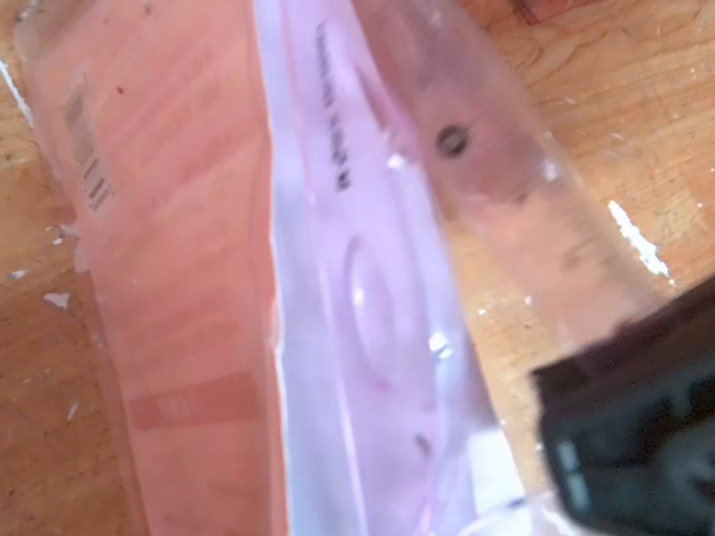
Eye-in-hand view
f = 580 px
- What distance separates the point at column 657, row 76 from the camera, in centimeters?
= 23.8
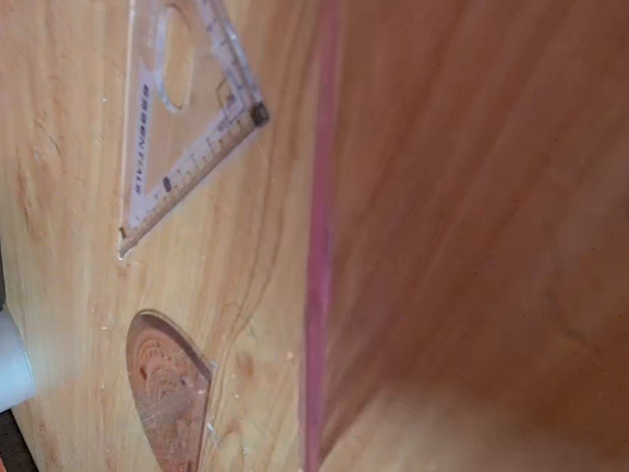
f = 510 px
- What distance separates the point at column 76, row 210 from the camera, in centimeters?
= 22.8
